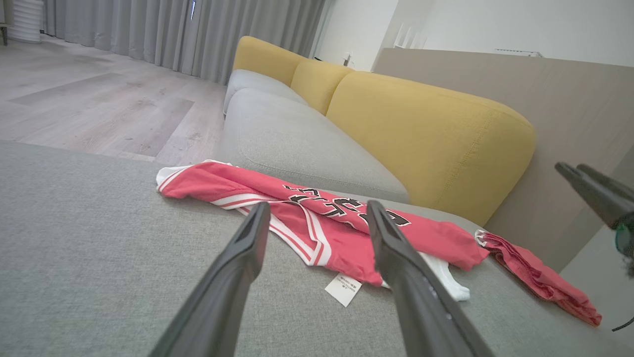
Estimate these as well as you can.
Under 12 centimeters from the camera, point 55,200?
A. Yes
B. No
B. No

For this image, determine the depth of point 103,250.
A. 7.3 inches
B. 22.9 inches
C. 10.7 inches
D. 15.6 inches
A. 7.3 inches

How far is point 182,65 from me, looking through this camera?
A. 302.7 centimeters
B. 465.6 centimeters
A. 302.7 centimeters

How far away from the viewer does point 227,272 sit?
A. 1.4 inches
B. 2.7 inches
B. 2.7 inches

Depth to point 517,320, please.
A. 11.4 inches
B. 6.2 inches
A. 11.4 inches

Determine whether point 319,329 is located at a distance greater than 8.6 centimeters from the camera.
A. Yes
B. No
A. Yes

